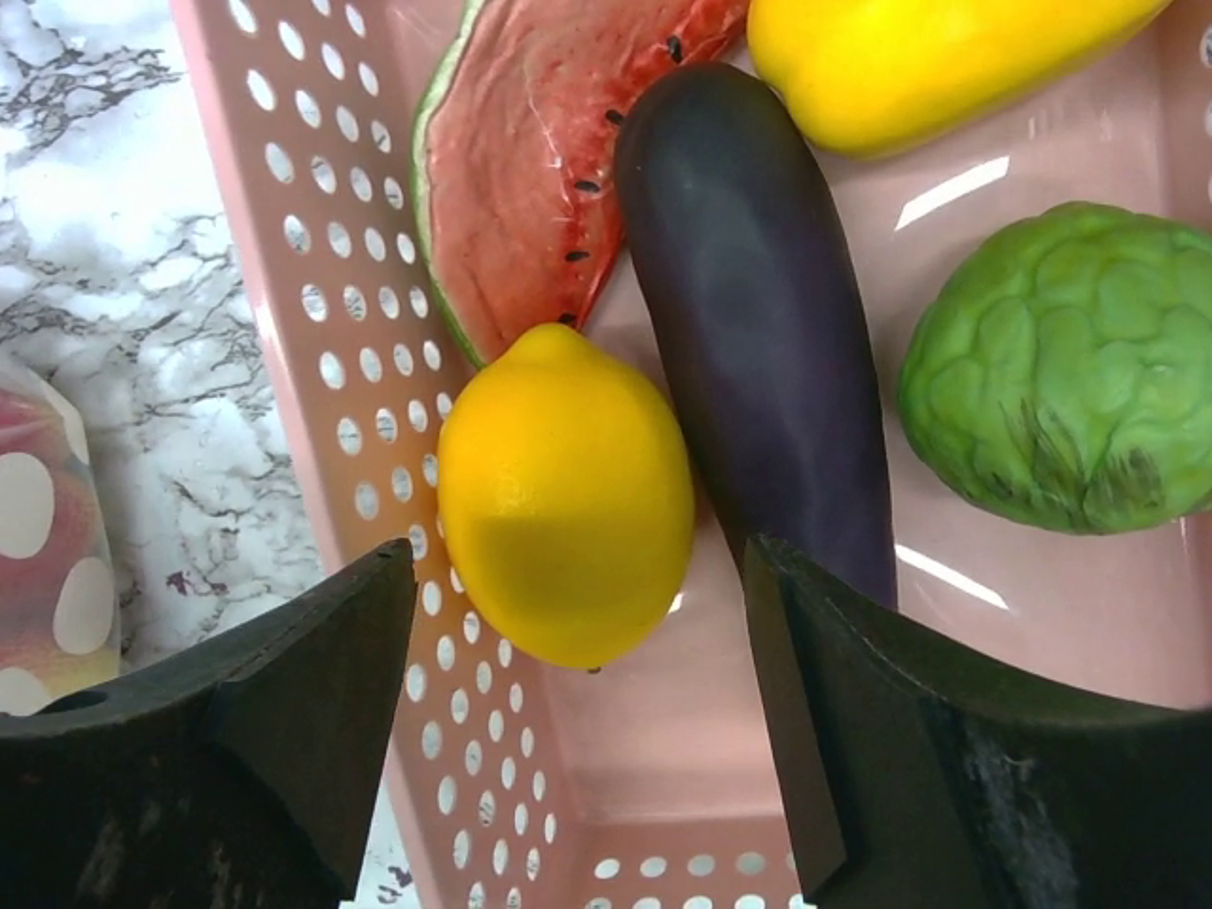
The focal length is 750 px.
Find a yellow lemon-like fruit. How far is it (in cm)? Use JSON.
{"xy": [565, 493], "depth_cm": 16.7}
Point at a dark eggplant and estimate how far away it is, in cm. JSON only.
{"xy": [730, 216], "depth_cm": 16.2}
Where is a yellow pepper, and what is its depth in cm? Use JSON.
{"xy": [873, 76], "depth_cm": 14.8}
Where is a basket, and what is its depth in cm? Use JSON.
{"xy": [616, 786], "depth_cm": 24.6}
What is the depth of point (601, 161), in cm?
19.0
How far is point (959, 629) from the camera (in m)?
0.217
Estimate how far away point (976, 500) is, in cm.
16.3
